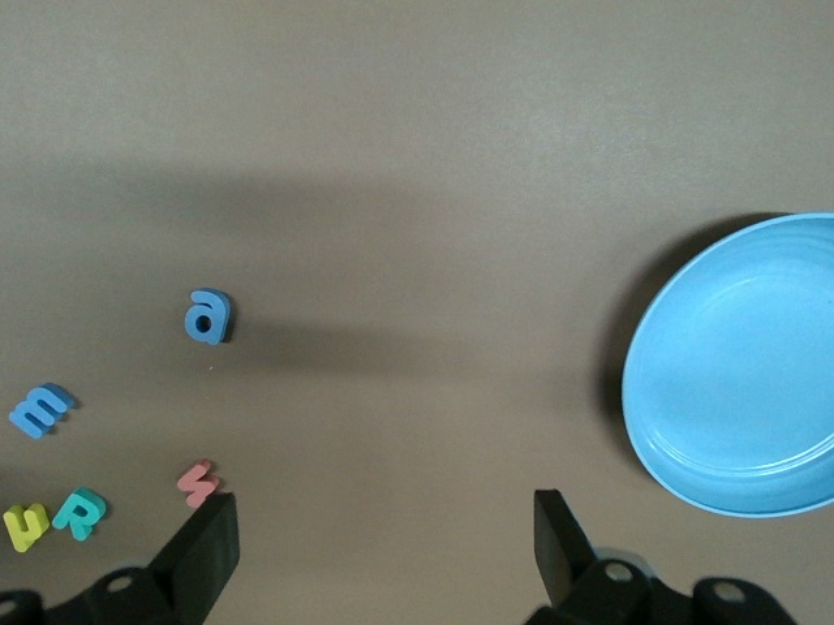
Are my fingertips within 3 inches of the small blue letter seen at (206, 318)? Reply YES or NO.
NO

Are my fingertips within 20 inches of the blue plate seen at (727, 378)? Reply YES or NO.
YES

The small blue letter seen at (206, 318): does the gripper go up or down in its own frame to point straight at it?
up

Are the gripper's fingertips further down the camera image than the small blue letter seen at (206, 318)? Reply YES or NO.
YES

